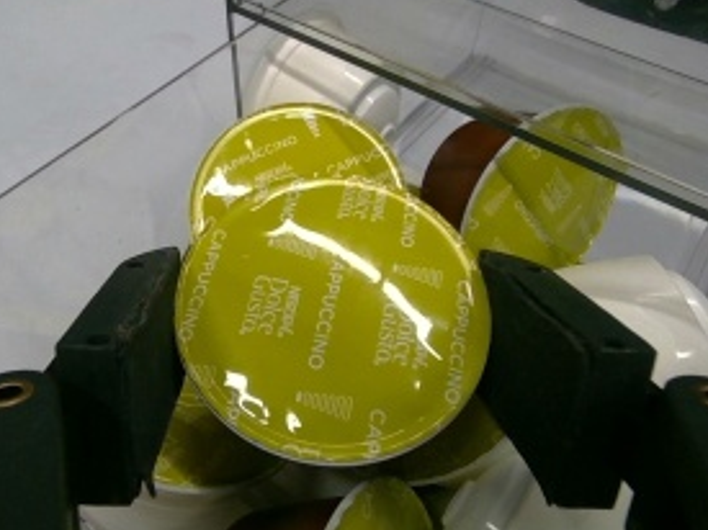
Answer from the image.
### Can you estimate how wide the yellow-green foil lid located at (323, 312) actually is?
~4.5 centimeters

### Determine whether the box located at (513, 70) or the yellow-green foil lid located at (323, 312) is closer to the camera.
the yellow-green foil lid

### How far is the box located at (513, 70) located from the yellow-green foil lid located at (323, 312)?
~11.0 centimeters

